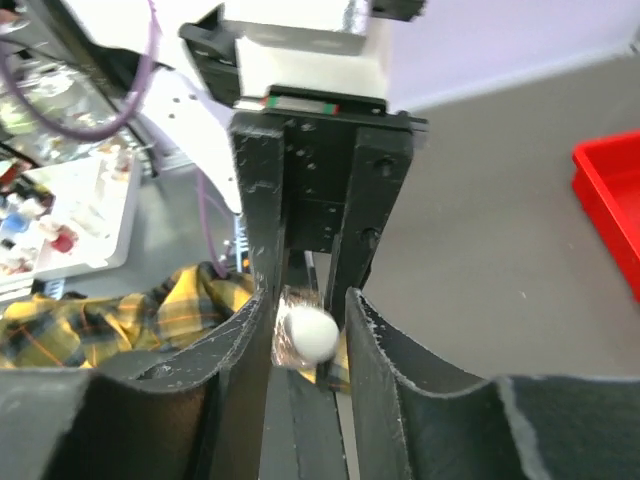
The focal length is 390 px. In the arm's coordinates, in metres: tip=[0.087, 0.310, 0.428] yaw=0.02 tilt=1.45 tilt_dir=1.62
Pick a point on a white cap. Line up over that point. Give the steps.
White cap: pixel (312, 329)
Going straight down, the gripper lands at: (320, 317)
Error right in the image ≈ -0.003 m
Error up in the image ≈ -0.005 m
Image right, in the arm's axes = (cos(yaw), sin(yaw)) = (cos(0.02), sin(0.02)) = (1.000, 0.020)
Image up, in the arm's axes = (-sin(yaw), cos(yaw)) = (-0.020, 1.000)
Move = error right × image right + error up × image up = -0.003 × (1.000, 0.020) + (-0.005) × (-0.020, 1.000) = (-0.003, -0.005) m
Target = tip + move = (0.087, 0.310) + (-0.003, -0.005) = (0.084, 0.305) m
Length of the move = √((-0.003)² + (-0.005)²) = 0.006 m
Lined up before the move (within 0.02 m)? 0.006 < 0.02, so yes
